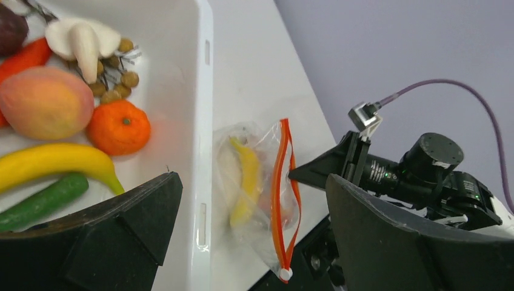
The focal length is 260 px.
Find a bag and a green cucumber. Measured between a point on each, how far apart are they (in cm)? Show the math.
Bag: at (254, 176), depth ≈ 47.8 cm
Green cucumber: at (43, 197), depth ≈ 26.3 cm
Gap across the image ≈ 21.0 cm
Depth gap = 47.8 - 26.3 = 21.5 cm
Straight-line distance = √(gap across the image² + depth gap²) = √(21.0² + 21.5²) = 30.1 cm
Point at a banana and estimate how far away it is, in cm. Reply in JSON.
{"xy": [54, 161], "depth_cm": 27.2}
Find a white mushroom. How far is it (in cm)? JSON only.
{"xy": [82, 39], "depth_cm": 30.5}
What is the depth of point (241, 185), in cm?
48.5
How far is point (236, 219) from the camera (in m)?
0.444
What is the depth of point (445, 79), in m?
0.621
